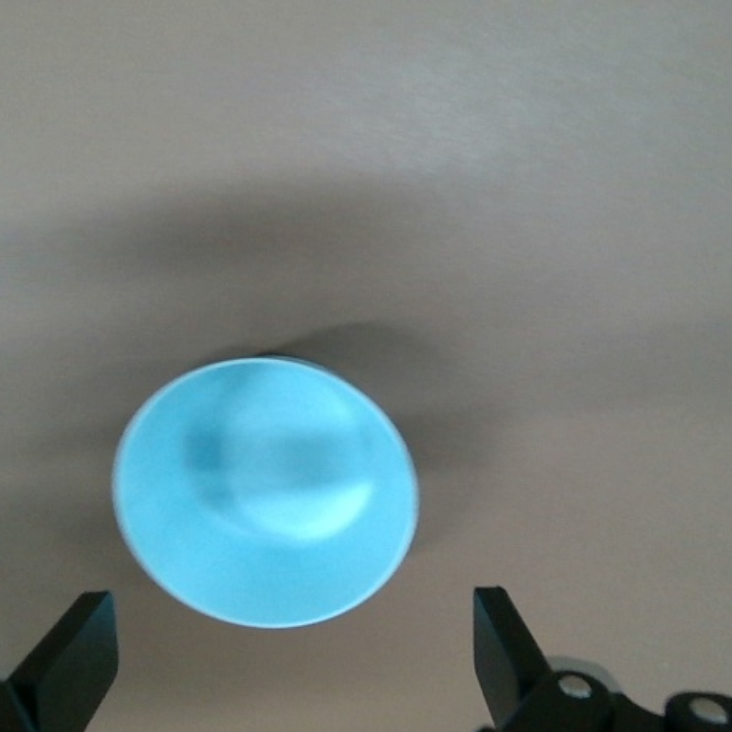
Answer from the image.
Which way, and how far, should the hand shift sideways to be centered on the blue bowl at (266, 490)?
2.1 cm left
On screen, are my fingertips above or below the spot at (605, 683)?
above
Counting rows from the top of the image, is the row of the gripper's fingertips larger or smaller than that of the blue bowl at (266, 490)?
larger
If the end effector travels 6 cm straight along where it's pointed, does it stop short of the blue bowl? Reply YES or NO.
YES
